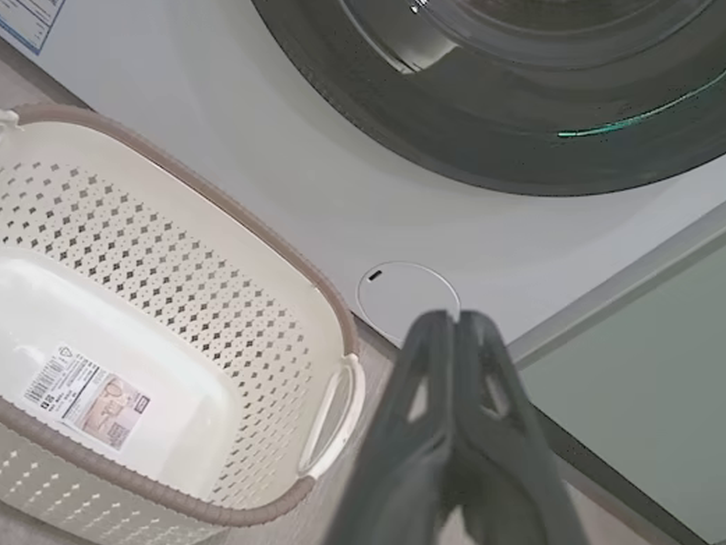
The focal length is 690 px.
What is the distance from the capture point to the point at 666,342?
686 mm

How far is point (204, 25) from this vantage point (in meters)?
0.619

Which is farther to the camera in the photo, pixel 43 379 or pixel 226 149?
pixel 226 149

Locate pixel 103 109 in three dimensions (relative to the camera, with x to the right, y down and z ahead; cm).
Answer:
(-25.2, -16.1, 71.5)

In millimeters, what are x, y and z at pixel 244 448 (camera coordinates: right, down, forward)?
(-96, 146, 597)

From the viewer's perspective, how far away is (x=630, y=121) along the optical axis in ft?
1.674

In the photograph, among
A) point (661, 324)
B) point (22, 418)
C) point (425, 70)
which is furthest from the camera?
point (661, 324)

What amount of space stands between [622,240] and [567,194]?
0.321 ft

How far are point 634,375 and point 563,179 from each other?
29.2 cm

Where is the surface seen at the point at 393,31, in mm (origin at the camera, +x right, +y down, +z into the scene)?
(24, -192, 544)

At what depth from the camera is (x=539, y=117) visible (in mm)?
536

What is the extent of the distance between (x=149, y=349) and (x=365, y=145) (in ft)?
0.856

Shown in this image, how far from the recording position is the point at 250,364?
2.083ft

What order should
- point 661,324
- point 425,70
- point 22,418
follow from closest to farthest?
point 22,418, point 425,70, point 661,324

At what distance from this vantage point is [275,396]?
1.994 ft

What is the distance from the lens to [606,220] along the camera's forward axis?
1.999 ft

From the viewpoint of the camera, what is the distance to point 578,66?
0.525 m

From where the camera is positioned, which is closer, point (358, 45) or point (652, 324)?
point (358, 45)

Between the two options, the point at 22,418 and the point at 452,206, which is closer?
the point at 22,418

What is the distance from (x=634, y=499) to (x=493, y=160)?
1.932 feet

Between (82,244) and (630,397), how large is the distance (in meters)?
0.576

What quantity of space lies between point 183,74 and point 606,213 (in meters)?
0.411

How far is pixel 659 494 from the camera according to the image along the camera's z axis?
2.783 feet
